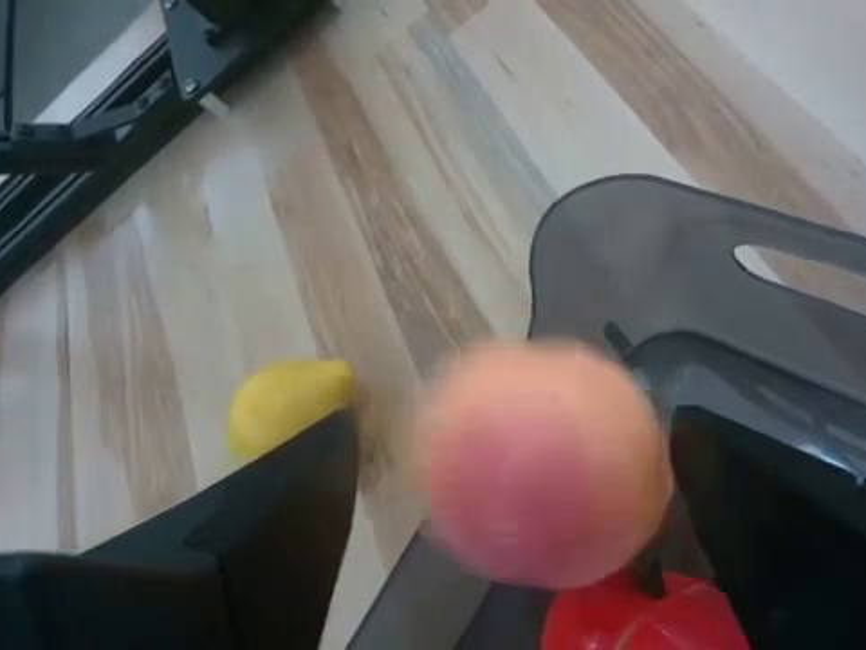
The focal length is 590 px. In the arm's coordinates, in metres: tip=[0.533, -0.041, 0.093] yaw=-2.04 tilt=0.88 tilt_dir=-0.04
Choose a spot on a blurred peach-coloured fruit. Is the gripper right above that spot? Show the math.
Blurred peach-coloured fruit: at (542, 459)
Going straight down, the gripper lands at: (633, 493)
Error right in the picture: about 0.013 m, after correcting for the viewing angle (in raw pixels, the point is left of the landing spot)
Error up in the picture: about -0.012 m, after correcting for the viewing angle (in raw pixels, the point is above the landing spot)
Picture right, in the arm's axes = (cos(yaw), sin(yaw)) = (cos(-2.04), sin(-2.04)) = (-0.452, -0.892)
Picture up, in the arm's axes = (-sin(yaw), cos(yaw)) = (0.892, -0.452)
Move = error right * picture right + error up * picture up = 0.013 * (-0.452, -0.892) + (-0.012) * (0.892, -0.452) = (-0.017, -0.006) m
Goal = tip + move = (0.533, -0.041) + (-0.017, -0.006) = (0.516, -0.047) m
Distance to move = sqrt((-0.017)^2 + (-0.006)^2) = 0.018 m
Lined up (within 0.02 m)? 0.018 < 0.02, so yes
